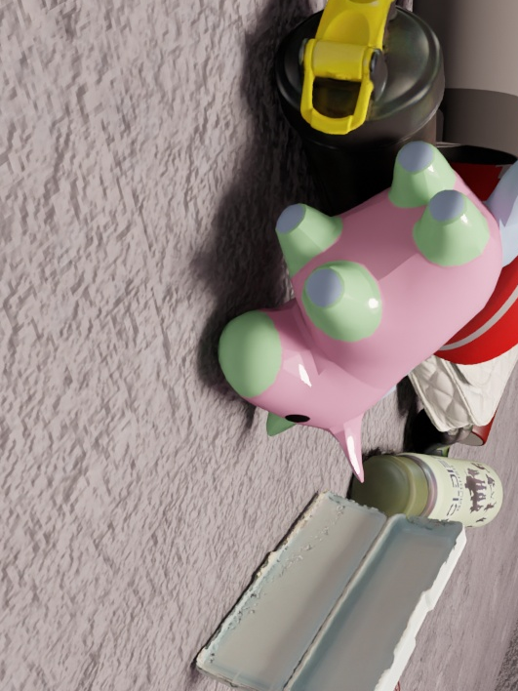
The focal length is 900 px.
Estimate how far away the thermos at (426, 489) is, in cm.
91.9
